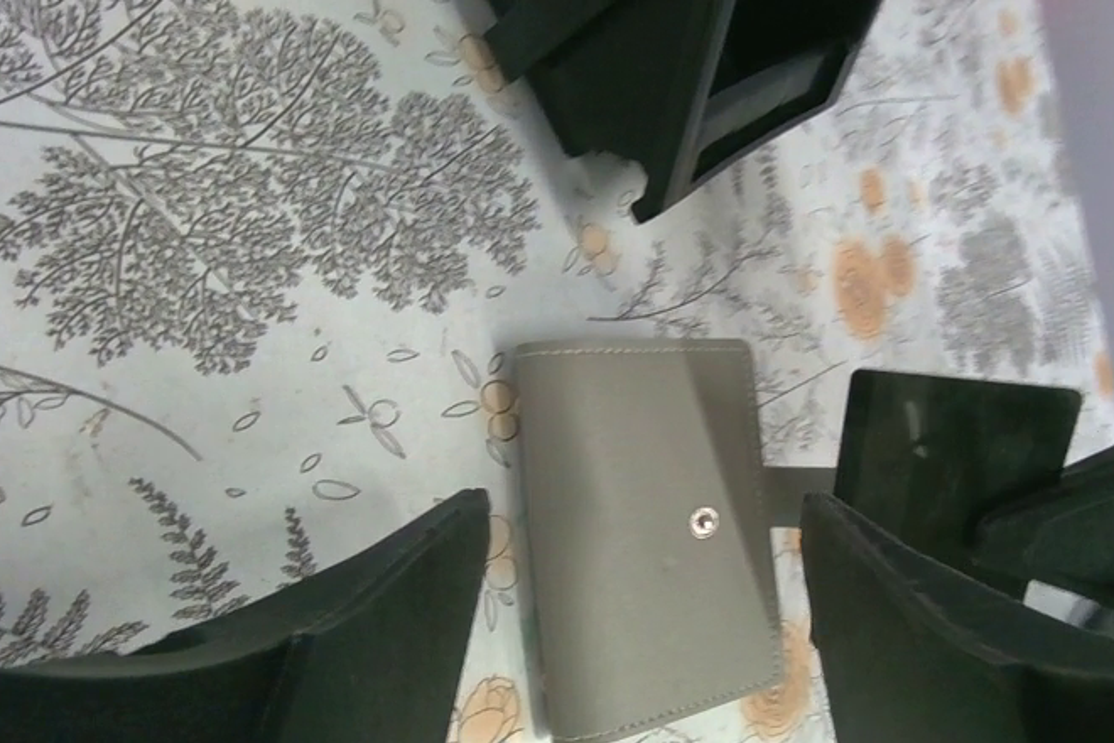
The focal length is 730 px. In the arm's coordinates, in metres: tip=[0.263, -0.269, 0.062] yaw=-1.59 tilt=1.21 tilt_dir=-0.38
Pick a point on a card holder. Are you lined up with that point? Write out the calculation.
Card holder: at (640, 455)
Going straight down, the gripper lands at: (518, 513)
Error right in the image ≈ 0.030 m
Error up in the image ≈ 0.017 m
Image right, in the arm's axes = (cos(yaw), sin(yaw)) = (cos(-1.59), sin(-1.59)) = (-0.019, -1.000)
Image up, in the arm's axes = (-sin(yaw), cos(yaw)) = (1.000, -0.019)
Move = error right · image right + error up · image up = 0.030 · (-0.019, -1.000) + 0.017 · (1.000, -0.019) = (0.016, -0.030) m
Goal = tip + move = (0.263, -0.269) + (0.016, -0.030) = (0.279, -0.299) m
Distance to move = √(0.016² + (-0.030)²) = 0.034 m
Lined up (within 0.02 m)? 0.034 ≥ 0.02, so no
